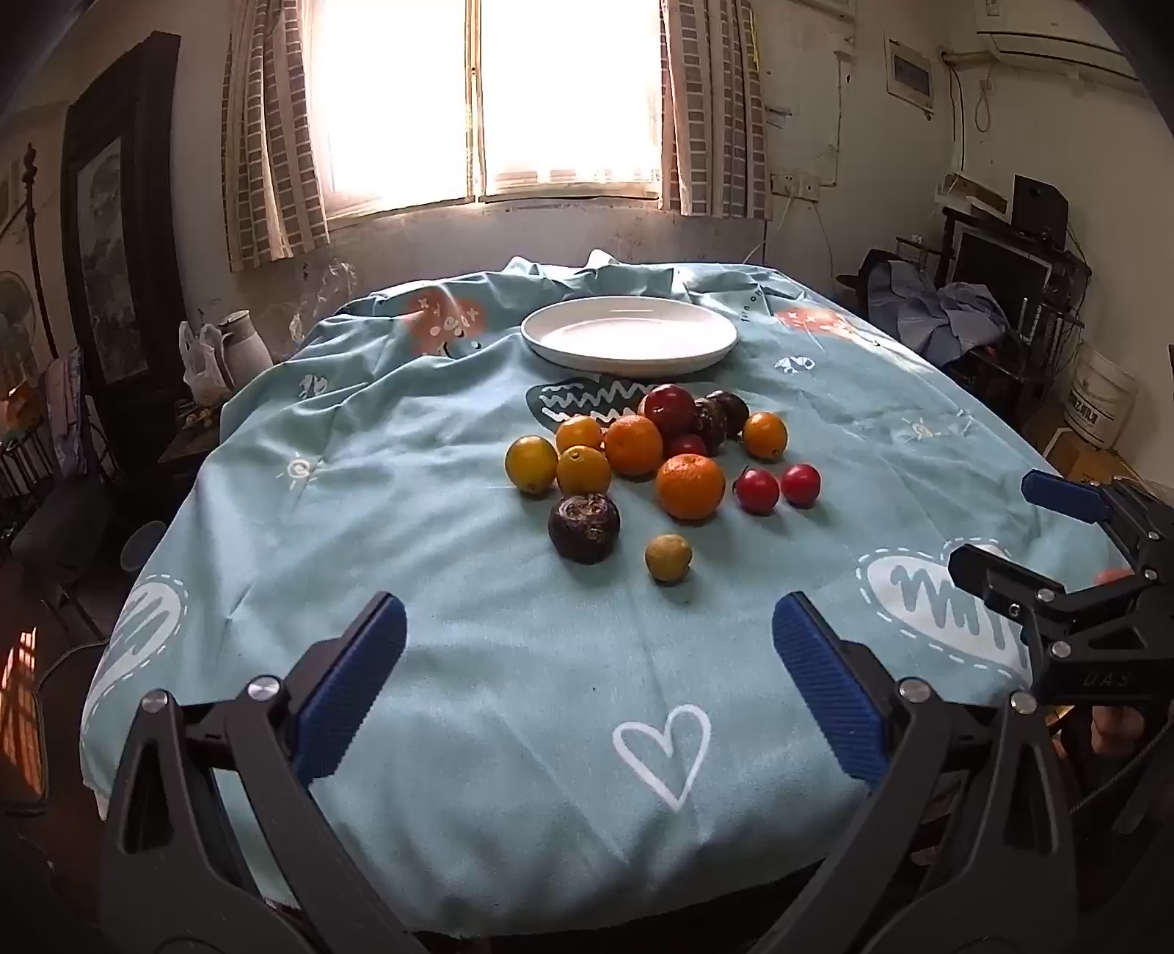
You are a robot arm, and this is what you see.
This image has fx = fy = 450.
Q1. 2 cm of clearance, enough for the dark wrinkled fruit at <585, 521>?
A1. No

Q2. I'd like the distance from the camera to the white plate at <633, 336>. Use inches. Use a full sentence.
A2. Measured from the camera, the white plate at <633, 336> is 21.7 in away.

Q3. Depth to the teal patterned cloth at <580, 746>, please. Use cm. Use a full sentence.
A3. Seen from the camera, the teal patterned cloth at <580, 746> lies at a depth of 16.4 cm.

